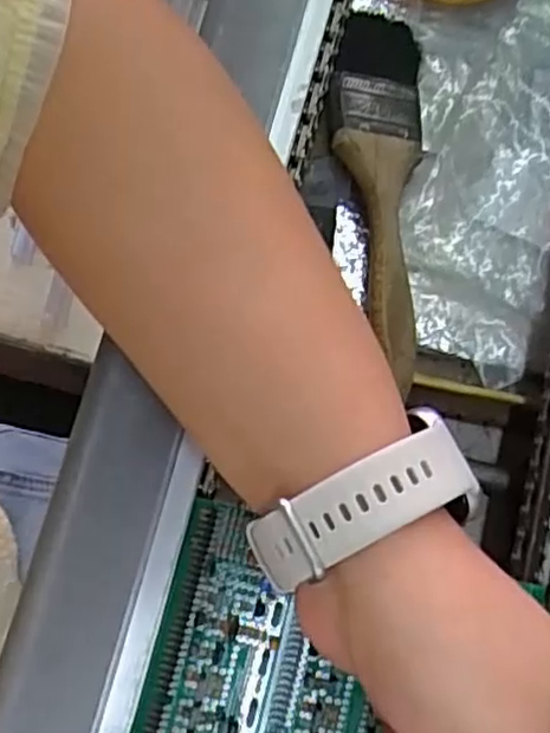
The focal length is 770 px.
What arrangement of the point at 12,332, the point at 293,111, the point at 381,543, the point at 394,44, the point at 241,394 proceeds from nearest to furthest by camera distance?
the point at 381,543 < the point at 241,394 < the point at 293,111 < the point at 394,44 < the point at 12,332

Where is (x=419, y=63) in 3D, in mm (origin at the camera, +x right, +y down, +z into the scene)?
(74, -157, 388)

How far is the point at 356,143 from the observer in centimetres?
35.8

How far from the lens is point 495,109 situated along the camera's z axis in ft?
1.28

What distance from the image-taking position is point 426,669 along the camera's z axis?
19.5cm

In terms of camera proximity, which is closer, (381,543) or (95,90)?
(381,543)

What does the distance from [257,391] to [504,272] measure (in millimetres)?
196

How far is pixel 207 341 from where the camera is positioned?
22.9cm

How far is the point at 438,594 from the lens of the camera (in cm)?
19.6

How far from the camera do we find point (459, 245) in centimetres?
37.2

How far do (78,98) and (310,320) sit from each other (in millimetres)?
96

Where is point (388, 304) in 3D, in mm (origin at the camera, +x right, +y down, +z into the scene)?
(52, -28, 345)

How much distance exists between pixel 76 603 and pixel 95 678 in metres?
0.03

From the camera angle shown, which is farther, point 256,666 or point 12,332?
point 12,332

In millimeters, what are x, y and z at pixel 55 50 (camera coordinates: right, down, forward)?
(-64, -93, 224)

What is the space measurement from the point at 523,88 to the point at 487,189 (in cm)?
6.4

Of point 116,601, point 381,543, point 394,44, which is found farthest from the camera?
point 394,44

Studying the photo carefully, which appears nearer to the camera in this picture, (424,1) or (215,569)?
(215,569)

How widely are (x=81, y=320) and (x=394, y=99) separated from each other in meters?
0.24

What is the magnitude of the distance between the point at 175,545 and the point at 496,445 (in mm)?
189

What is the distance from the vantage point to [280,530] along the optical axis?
212 millimetres

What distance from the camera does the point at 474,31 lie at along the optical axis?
0.41m

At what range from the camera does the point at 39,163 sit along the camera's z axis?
23.5cm
